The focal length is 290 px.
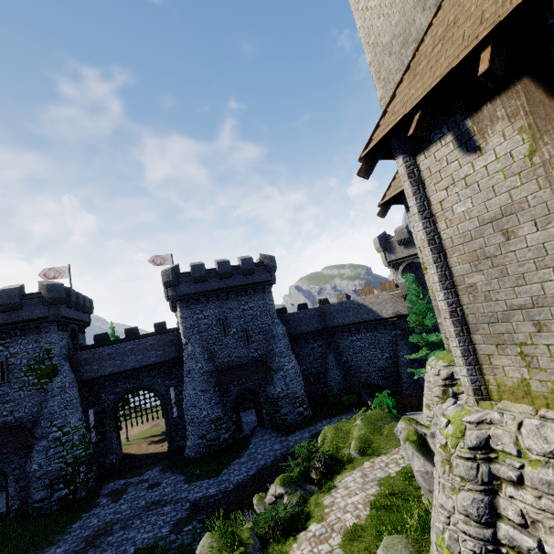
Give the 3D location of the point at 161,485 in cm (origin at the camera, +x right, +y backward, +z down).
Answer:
(-851, -2204, 1540)

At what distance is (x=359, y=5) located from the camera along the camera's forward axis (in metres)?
10.9

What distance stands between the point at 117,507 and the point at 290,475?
46.9 feet

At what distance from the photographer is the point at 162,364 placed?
29870 mm

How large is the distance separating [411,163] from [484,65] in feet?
7.22

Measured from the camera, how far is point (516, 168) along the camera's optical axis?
4.47 metres

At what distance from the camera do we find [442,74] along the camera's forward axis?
16.1 ft

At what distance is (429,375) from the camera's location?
955 cm

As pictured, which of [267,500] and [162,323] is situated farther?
[162,323]

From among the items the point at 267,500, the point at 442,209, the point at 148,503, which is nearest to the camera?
the point at 442,209

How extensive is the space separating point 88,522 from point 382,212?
84.0ft

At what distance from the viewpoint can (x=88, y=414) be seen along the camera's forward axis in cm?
2744

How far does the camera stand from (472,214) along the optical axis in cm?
522

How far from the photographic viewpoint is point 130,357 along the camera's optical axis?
29000mm

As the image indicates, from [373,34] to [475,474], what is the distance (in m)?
13.4

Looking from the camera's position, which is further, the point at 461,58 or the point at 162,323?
the point at 162,323

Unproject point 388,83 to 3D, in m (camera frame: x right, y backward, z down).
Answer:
(3.98, -10.18, -6.86)

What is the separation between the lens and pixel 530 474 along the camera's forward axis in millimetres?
4401

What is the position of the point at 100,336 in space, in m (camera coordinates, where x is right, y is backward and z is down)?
(-19.15, -32.23, 6.48)

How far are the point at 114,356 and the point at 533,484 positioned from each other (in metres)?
31.4

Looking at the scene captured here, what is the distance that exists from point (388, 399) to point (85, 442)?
2431cm

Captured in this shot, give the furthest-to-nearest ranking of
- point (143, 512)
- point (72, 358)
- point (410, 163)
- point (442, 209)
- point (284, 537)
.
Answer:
point (72, 358) > point (143, 512) > point (284, 537) > point (410, 163) > point (442, 209)

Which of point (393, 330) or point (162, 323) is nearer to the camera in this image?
point (393, 330)
